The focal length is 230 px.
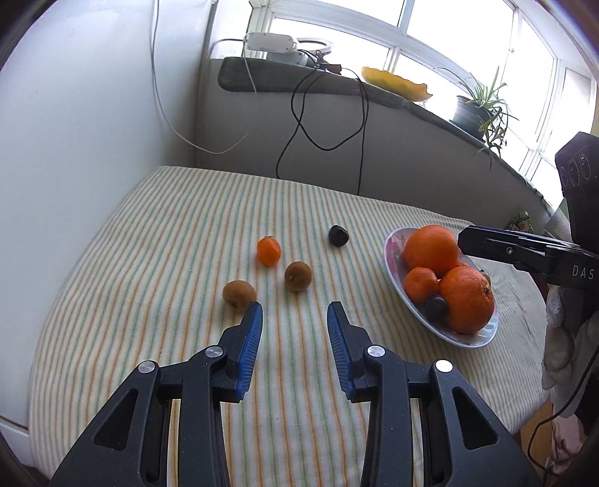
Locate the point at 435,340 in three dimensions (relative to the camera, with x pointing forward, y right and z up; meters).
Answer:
(0.188, 0.143, -0.092)

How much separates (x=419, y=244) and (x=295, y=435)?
0.212 m

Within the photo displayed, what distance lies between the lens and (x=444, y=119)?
0.433m

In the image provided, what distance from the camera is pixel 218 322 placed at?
16.8cm

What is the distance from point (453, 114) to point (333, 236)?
0.693 m

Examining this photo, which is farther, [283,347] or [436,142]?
[436,142]

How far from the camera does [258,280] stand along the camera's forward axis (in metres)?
0.209

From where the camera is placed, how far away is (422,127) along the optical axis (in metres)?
0.450

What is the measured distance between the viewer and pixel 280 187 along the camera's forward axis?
0.335 m

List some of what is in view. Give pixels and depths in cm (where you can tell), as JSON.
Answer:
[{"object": "yellow dish", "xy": [396, 81], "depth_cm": 40.6}, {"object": "small orange fruit", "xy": [268, 250], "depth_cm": 21.8}, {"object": "dark plum", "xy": [338, 235], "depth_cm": 25.5}, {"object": "potted plant", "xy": [475, 109]}]

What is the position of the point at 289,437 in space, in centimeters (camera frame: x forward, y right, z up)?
(11.3, -0.3, -12.3)

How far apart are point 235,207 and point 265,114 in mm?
289

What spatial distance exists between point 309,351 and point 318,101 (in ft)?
1.551

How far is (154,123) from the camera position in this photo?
0.274m

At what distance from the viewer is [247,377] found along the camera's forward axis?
7.7cm

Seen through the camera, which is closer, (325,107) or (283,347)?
(283,347)

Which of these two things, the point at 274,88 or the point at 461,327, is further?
the point at 274,88

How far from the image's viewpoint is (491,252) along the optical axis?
0.355ft
